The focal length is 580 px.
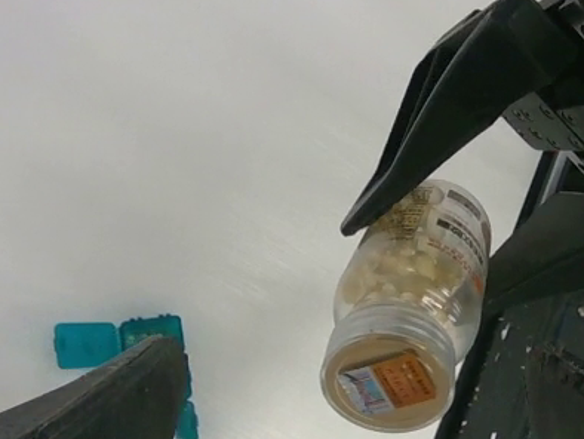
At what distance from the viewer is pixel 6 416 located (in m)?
0.096

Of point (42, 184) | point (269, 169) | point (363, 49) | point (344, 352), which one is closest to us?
point (344, 352)

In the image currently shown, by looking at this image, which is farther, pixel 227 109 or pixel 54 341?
pixel 227 109

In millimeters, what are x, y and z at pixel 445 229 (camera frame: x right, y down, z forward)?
(54, 3, 200)

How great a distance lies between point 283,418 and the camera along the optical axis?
1.351ft

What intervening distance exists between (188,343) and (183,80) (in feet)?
0.684

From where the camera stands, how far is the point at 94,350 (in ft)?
1.209

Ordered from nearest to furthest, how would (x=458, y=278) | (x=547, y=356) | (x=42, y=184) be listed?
1. (x=547, y=356)
2. (x=458, y=278)
3. (x=42, y=184)

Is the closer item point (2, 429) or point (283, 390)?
point (2, 429)

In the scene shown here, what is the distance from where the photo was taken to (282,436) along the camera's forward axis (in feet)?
1.335

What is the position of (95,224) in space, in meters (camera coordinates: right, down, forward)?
(-0.136, 0.005, 0.426)

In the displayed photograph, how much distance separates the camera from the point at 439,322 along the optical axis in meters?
0.168

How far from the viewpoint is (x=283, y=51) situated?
523 millimetres

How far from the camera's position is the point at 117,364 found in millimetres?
121

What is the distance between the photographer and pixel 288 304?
1.453ft

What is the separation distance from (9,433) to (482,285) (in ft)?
0.500

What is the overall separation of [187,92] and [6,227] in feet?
0.546

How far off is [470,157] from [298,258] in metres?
0.204

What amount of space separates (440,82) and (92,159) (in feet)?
1.080

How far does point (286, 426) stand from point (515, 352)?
0.215m

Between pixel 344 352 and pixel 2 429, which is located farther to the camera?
pixel 344 352

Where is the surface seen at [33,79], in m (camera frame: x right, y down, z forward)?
(-0.183, -0.099, 0.453)

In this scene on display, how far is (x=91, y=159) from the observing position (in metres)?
0.443
